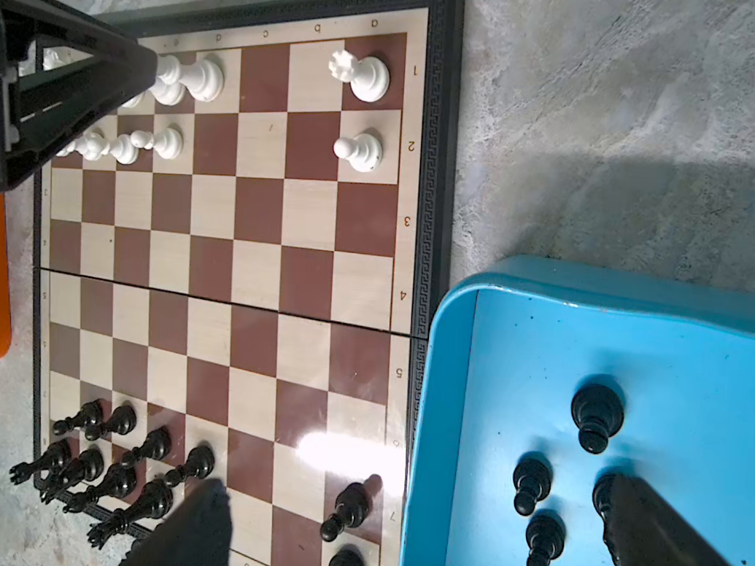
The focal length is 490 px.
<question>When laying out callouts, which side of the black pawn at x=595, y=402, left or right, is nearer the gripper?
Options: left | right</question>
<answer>left</answer>
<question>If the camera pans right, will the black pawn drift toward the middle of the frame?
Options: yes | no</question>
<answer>yes</answer>
